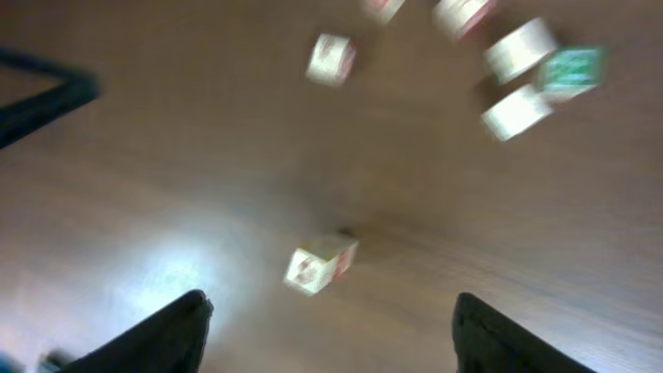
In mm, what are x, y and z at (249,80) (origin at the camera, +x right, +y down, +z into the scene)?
(-94, -124, 396)

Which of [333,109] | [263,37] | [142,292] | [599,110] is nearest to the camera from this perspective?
[599,110]

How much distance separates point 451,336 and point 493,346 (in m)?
0.293

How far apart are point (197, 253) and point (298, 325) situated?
160 mm

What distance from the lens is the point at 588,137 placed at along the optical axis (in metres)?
0.285

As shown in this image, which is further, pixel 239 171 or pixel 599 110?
pixel 239 171

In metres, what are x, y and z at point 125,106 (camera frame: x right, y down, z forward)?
(-0.281, -0.110, 0.463)

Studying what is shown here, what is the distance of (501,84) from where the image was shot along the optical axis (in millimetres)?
306

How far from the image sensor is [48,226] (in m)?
0.528

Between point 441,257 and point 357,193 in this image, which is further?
point 357,193

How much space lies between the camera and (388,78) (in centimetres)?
34.0

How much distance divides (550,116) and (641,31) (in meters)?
0.089

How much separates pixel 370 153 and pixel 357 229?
0.081 m

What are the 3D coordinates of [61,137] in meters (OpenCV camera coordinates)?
(-0.410, -0.074, 0.511)

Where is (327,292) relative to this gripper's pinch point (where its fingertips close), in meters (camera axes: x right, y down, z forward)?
(-0.001, 0.084, 0.277)

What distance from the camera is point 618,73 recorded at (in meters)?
0.277

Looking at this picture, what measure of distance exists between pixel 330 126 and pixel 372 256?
14.5 centimetres

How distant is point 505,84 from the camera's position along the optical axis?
1.002ft

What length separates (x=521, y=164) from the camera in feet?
0.995

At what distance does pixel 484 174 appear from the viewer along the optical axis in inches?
12.37

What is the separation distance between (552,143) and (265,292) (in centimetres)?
33.5

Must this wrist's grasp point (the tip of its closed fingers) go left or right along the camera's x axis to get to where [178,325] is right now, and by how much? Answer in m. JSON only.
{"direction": "left", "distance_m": 0.034}

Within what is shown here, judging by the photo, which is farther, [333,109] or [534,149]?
[333,109]

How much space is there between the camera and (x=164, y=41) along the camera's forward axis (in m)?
0.436

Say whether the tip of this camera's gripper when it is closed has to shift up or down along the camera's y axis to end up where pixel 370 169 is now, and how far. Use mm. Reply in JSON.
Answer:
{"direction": "up", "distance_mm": 51}

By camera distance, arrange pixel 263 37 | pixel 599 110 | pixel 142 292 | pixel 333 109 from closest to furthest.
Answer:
pixel 599 110 < pixel 333 109 < pixel 263 37 < pixel 142 292

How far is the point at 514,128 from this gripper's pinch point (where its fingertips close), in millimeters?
254
